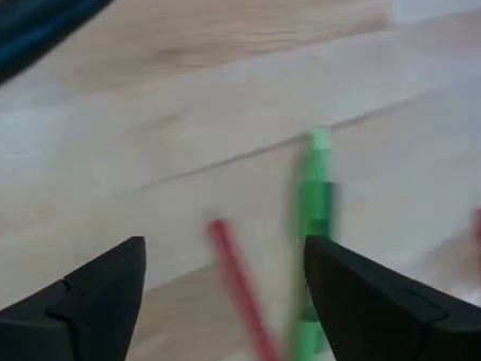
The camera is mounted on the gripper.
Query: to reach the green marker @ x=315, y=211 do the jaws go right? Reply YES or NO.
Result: YES
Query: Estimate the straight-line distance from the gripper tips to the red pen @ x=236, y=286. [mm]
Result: About 64mm from the red pen @ x=236, y=286.
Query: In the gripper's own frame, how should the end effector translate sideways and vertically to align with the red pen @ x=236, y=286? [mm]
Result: Go 9mm right and 44mm down.
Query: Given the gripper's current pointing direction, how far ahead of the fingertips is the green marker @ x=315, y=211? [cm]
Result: Estimated 6.7cm.
